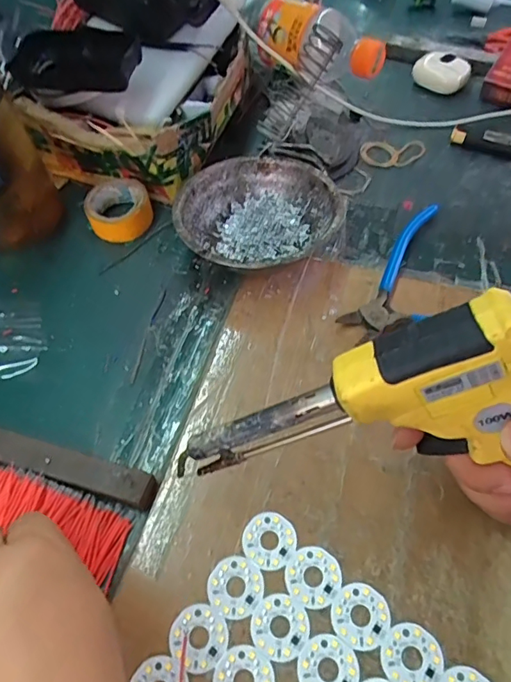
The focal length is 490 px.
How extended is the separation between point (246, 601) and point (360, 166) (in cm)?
37.4

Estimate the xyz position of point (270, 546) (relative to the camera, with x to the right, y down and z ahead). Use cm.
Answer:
(0.9, 11.9, 28.5)

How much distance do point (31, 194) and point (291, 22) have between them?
28.7cm

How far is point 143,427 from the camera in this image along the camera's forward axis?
1.092 feet

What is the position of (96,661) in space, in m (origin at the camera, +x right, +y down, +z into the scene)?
(-0.059, 0.119, 0.183)

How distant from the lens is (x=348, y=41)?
18.29 inches

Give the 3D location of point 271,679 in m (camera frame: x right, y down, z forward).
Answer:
(0.008, 0.172, 0.251)

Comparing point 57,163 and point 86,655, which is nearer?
point 86,655

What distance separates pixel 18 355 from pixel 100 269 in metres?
0.09

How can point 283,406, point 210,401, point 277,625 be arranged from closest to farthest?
point 283,406, point 277,625, point 210,401

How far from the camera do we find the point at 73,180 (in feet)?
1.53

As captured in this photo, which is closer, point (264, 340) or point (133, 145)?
point (264, 340)

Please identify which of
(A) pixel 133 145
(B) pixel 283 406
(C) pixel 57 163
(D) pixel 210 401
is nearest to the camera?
(B) pixel 283 406

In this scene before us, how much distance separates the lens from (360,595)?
270 mm

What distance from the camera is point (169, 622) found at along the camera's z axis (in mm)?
268

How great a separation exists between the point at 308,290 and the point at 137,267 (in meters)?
0.14

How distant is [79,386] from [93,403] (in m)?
0.02

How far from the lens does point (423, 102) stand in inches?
20.13

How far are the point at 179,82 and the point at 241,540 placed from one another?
36.9cm

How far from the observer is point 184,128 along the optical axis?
402mm

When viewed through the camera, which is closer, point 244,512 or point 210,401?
point 244,512

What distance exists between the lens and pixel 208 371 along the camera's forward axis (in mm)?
350

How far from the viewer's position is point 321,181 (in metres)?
0.40
